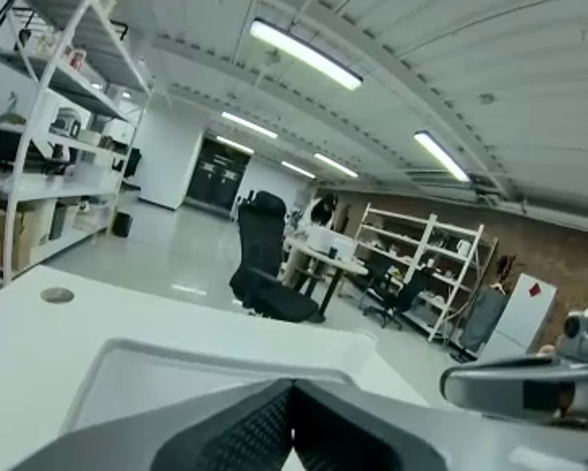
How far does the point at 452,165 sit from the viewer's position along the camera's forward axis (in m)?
2.788

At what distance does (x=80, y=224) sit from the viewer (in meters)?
1.830

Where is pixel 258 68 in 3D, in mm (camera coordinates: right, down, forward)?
(-487, -2331, 3081)

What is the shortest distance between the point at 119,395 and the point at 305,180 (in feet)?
15.963

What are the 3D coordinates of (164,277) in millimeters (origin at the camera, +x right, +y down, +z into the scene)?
(-1258, 390, 2176)

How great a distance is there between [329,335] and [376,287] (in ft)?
10.265

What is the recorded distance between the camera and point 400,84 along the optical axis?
81.19 inches

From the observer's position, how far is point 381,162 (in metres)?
4.458

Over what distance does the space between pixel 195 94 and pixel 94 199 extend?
337.2 cm

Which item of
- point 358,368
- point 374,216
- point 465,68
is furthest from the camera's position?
point 374,216

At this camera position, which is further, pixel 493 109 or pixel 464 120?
pixel 464 120

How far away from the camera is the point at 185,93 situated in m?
4.409

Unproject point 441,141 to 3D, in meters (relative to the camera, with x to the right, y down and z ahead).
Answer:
(1.964, -1.300, 2.932)

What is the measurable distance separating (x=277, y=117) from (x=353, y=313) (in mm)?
3716

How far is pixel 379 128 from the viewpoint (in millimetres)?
3534

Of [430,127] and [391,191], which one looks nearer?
[430,127]

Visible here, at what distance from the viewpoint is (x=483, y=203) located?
3.412 m

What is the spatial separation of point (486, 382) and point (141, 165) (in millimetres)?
5966

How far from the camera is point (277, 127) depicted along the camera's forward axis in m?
4.683

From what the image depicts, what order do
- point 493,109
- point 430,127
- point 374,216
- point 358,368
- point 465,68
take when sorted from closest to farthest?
point 358,368 → point 465,68 → point 493,109 → point 430,127 → point 374,216

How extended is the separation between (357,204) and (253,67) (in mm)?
3008

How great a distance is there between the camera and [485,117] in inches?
82.58

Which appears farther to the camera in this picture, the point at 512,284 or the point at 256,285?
the point at 512,284
